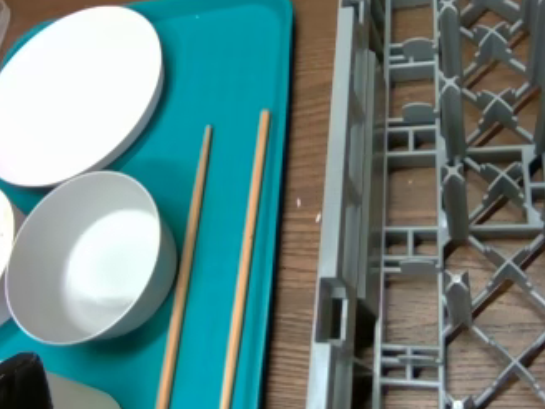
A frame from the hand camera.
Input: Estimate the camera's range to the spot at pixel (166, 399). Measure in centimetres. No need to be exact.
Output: Approximately 36 centimetres.
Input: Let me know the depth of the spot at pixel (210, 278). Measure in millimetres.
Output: Approximately 384 millimetres.
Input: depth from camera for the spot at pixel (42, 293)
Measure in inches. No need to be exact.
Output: Approximately 15 inches.
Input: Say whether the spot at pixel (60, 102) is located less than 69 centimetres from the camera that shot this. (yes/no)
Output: Yes.
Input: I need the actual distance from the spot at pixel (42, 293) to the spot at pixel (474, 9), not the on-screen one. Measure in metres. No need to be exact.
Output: Approximately 0.37 metres.
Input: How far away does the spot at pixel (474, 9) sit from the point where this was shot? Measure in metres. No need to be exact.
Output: Approximately 0.38 metres.
